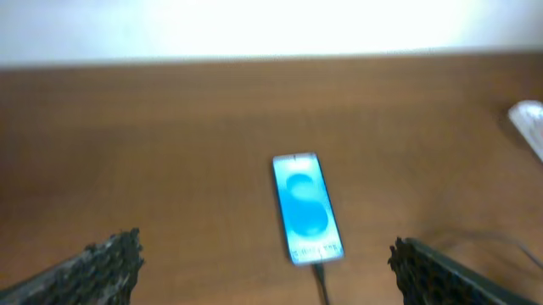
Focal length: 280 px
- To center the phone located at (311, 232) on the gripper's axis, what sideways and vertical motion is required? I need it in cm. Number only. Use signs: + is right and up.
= 5.5, -19.6
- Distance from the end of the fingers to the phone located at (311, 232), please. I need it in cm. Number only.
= 30.4
